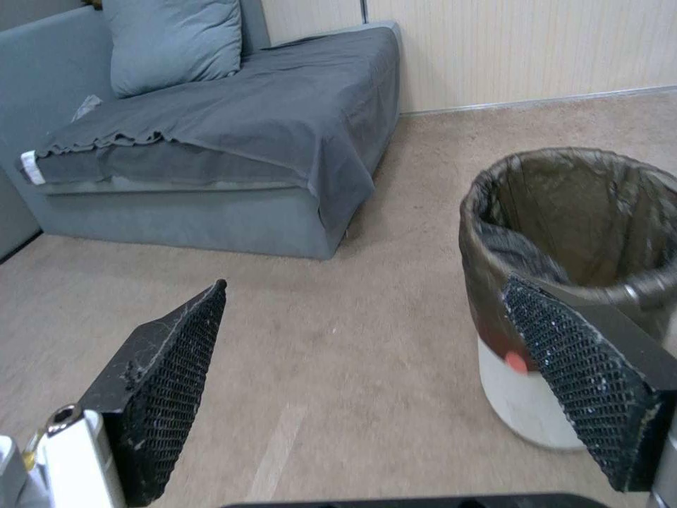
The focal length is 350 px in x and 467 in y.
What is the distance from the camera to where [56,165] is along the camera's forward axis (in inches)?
43.01

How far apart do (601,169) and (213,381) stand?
727mm

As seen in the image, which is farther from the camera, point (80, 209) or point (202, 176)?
point (80, 209)

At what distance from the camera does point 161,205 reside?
1.066 metres

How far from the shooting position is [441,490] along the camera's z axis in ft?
1.628

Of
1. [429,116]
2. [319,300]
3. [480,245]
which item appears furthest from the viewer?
[429,116]

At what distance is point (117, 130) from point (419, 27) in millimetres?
1024

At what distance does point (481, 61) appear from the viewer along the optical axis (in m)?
1.229

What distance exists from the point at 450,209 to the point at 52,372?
3.438ft

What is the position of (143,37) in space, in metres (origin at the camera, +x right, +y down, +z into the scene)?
(-0.732, -0.630, 1.297)

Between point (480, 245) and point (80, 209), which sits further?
point (80, 209)

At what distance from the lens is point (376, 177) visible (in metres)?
1.126

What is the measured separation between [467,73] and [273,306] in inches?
38.31

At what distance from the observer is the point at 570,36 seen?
110.3 cm

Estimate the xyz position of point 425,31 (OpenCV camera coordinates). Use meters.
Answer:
(0.321, -0.620, 1.245)

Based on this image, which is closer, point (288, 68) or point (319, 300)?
point (319, 300)

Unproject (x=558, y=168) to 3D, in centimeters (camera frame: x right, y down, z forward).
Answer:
(32.7, -10.0, 50.6)

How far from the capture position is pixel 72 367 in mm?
831

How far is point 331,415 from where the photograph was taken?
1.995 feet

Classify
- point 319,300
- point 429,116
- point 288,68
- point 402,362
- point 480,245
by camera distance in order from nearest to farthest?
point 480,245 < point 402,362 < point 319,300 < point 288,68 < point 429,116

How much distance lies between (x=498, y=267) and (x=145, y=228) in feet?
3.713

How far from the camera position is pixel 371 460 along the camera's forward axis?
542mm

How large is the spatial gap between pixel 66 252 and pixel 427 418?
1339mm
